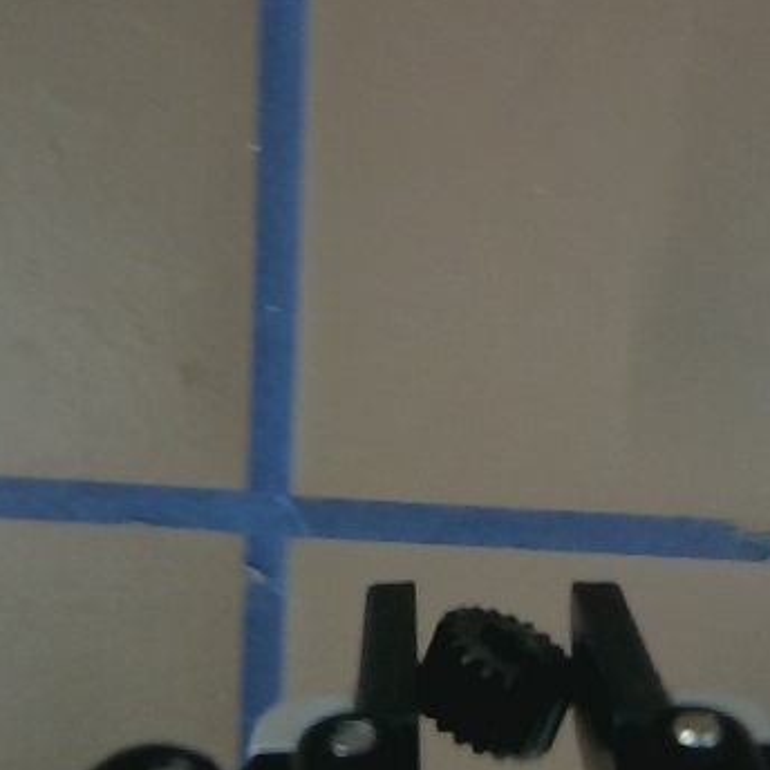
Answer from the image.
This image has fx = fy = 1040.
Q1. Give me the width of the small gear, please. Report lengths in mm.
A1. 19 mm

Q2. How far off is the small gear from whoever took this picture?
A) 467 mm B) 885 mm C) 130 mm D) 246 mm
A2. C) 130 mm

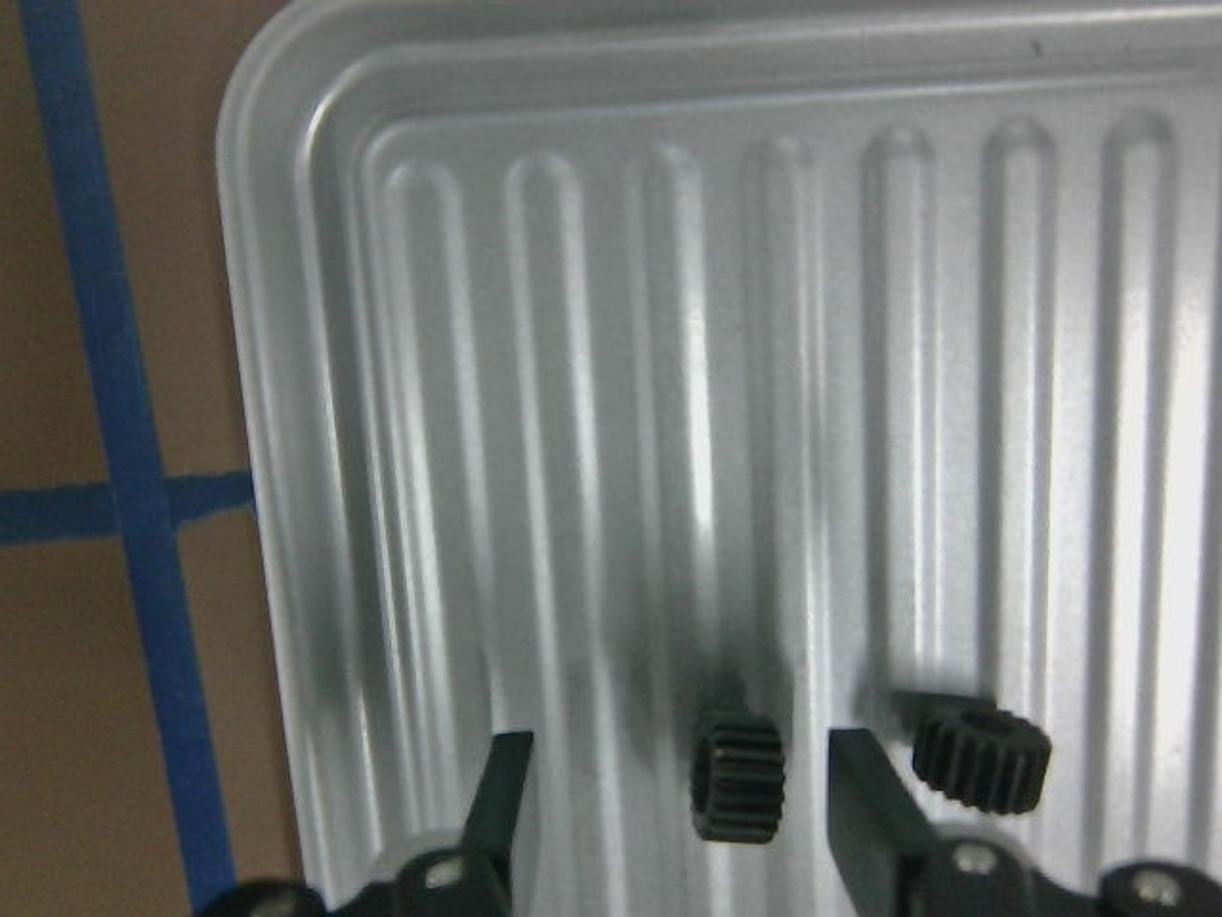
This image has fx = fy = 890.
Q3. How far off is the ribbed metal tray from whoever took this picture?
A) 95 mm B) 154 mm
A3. B) 154 mm

